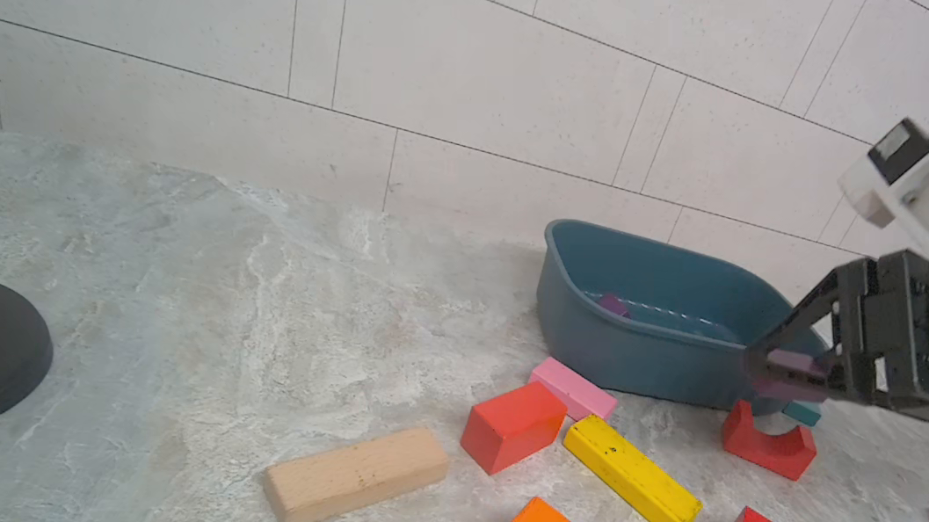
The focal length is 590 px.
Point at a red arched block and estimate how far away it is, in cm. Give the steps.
Pixel: (766, 439)
Edges: (724, 421), (813, 460)
Size in pixels = √((813 − 724)² + (460 − 421)²) = 97 px
True size ≈ 7.4 cm
Depth = focal length × true size / size in pixels = 590 × 7.4 / 97 = 45.0 cm
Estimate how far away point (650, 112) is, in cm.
66.9
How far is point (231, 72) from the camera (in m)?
0.531
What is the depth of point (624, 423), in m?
0.452
